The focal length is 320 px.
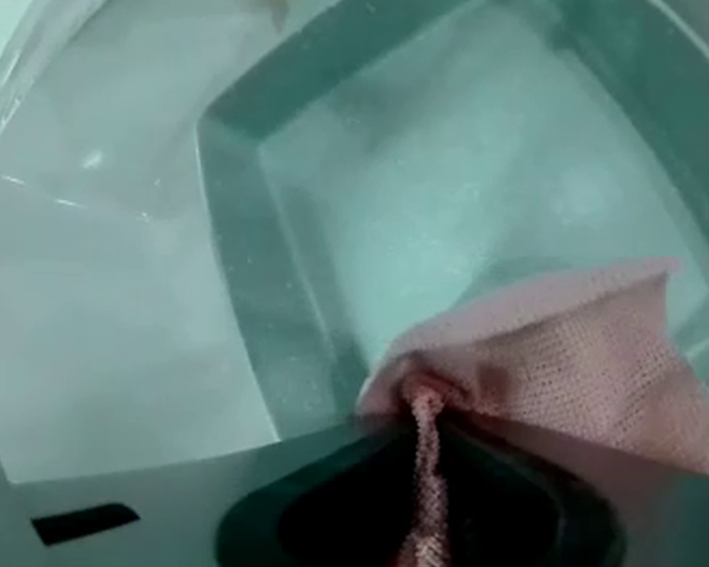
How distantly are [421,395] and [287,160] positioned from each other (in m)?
0.114

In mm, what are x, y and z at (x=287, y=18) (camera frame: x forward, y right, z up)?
(109, -32, 104)

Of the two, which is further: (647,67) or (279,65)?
(279,65)

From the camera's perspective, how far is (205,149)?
125mm

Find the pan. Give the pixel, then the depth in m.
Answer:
(483, 158), 0.104 m

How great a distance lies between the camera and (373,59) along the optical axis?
125 mm

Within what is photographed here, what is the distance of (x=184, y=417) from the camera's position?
0.623 ft

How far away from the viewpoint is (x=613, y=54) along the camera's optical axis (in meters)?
0.073

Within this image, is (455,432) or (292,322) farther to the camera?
(292,322)

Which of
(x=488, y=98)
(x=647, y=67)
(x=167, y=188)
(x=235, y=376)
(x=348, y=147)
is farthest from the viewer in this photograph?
(x=167, y=188)

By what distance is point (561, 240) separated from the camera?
91 mm

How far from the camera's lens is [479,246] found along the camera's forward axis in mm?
104

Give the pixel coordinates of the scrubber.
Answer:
(580, 361)

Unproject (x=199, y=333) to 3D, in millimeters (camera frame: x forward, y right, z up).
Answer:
(184, -88, -28)

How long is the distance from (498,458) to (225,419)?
14.9cm

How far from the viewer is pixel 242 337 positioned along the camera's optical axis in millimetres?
104

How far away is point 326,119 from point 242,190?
48mm

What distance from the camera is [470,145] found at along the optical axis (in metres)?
0.107
